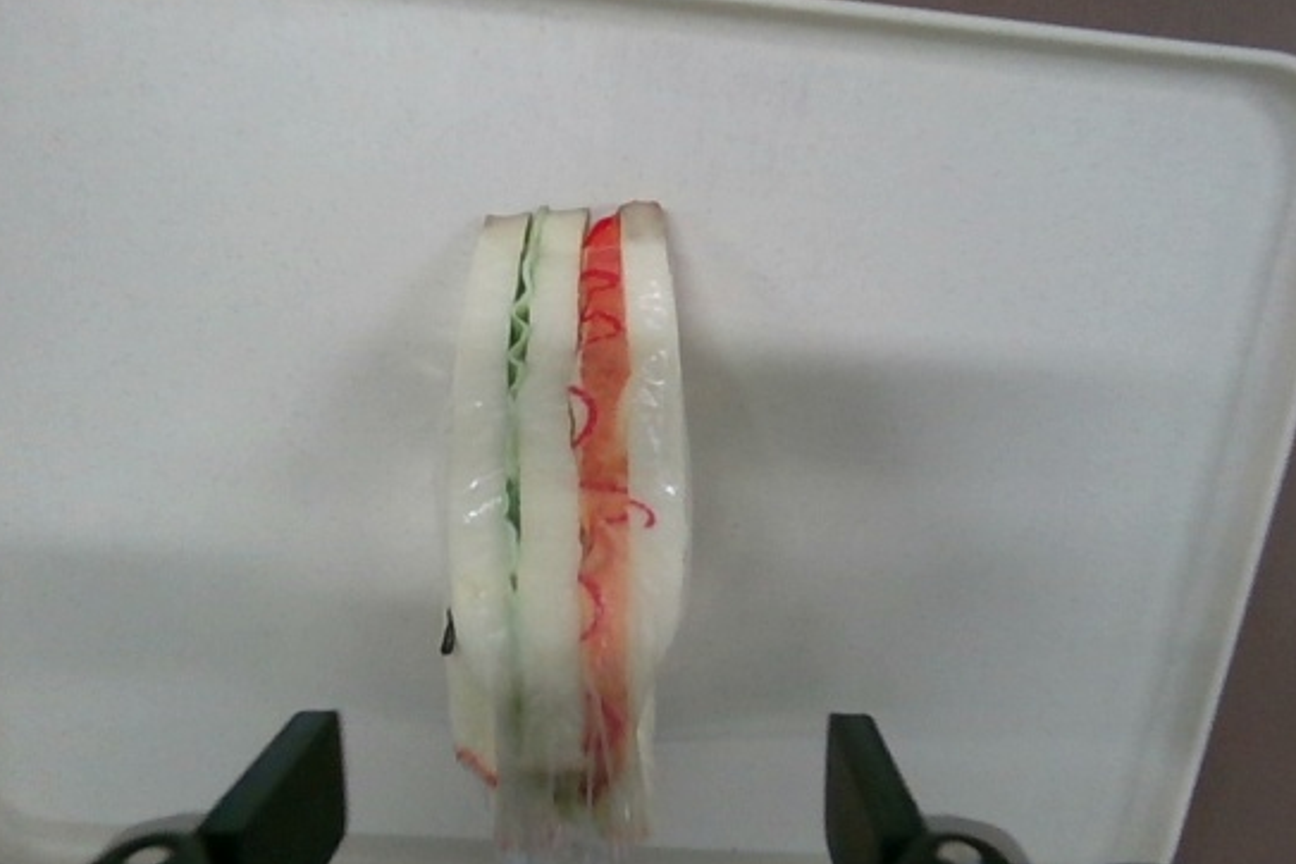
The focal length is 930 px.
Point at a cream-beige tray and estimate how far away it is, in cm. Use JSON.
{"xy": [156, 285], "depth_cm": 23.7}
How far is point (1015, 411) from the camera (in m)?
0.258
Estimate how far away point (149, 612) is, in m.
0.260
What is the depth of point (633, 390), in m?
0.196
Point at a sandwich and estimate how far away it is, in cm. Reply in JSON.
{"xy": [564, 502], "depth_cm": 18.3}
